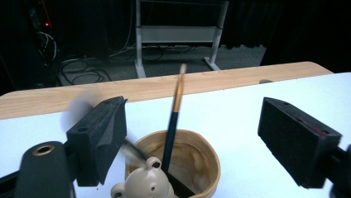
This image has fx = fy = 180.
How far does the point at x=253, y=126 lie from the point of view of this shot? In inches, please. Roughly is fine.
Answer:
14 inches
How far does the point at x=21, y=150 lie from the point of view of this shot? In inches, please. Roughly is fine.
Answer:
11 inches
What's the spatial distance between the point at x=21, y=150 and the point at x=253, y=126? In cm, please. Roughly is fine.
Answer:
39 centimeters
